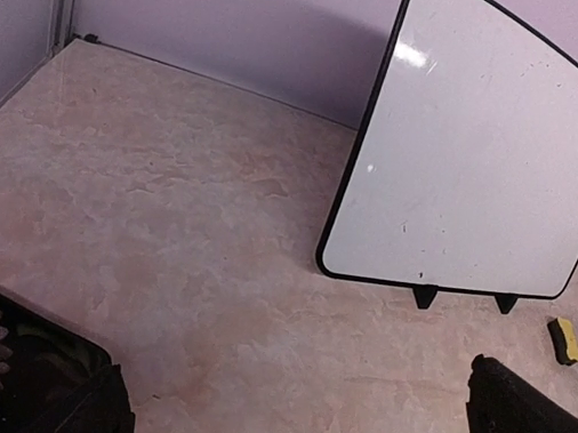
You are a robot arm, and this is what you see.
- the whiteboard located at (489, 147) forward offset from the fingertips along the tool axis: 29cm
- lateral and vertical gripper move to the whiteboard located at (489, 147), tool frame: 20cm to the right, 4cm down
